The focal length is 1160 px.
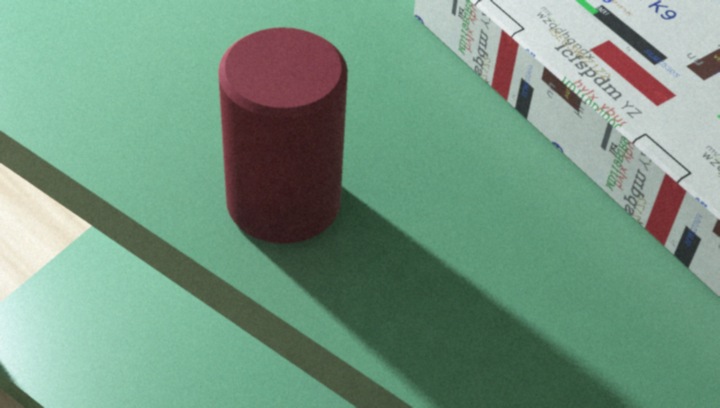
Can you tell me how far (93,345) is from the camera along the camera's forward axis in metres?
0.42

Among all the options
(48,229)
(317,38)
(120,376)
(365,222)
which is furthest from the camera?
(48,229)

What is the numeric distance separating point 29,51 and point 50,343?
6.08 inches

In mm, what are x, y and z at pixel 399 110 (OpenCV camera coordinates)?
(10, -24, 291)

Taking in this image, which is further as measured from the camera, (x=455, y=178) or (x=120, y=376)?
(x=120, y=376)

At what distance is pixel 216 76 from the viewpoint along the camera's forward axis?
29.6 cm

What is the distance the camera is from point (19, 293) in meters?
0.43

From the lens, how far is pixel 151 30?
30.6 centimetres

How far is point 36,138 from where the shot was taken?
0.28 m

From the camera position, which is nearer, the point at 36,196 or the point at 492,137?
the point at 492,137

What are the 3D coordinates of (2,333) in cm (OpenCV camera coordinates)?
(-13.0, 4.7, 42.3)

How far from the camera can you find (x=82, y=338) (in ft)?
1.39

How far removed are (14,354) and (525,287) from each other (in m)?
0.23

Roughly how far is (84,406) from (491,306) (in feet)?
0.66

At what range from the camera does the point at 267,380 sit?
0.42 m

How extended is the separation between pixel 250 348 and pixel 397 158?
164mm

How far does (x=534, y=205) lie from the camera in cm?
27.3
